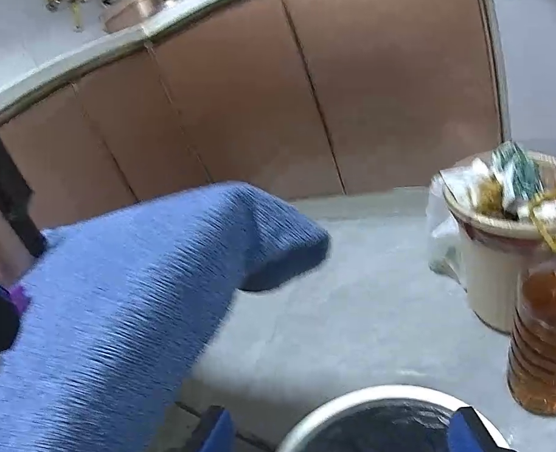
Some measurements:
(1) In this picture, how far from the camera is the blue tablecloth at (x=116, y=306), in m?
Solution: The camera is 0.281 meters from the blue tablecloth at (x=116, y=306).
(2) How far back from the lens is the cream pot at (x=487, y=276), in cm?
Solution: Its depth is about 56.3 centimeters.
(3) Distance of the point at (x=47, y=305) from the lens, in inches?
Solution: 14.4 inches or so.
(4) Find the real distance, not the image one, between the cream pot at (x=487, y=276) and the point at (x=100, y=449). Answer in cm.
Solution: I'd say 60.6 centimeters.
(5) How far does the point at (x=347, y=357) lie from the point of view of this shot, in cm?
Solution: Maybe 72.2 centimeters.
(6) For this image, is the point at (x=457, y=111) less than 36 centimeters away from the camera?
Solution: No
